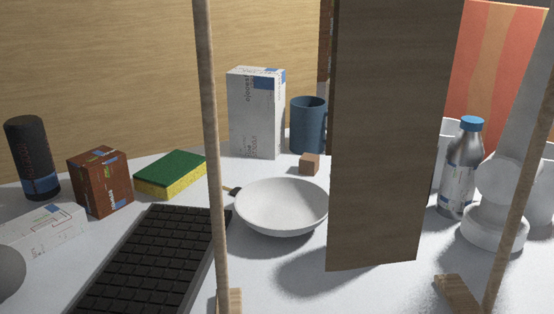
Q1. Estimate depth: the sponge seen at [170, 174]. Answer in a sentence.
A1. The range from the camera to the sponge seen at [170, 174] is 0.692 metres.

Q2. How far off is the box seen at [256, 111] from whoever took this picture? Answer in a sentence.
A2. The box seen at [256, 111] is at a depth of 0.772 metres.

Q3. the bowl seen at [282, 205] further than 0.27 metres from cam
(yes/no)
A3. yes

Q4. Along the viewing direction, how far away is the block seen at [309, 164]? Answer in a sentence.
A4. The z-distance from the camera to the block seen at [309, 164] is 0.740 metres.

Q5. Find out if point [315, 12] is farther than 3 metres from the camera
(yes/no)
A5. no

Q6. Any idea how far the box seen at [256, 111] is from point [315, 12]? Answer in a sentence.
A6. The vector from the box seen at [256, 111] to point [315, 12] has a length of 0.503 metres.

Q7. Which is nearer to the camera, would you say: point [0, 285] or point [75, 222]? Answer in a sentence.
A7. Of point [0, 285] and point [75, 222], the lower depth value goes to point [0, 285].

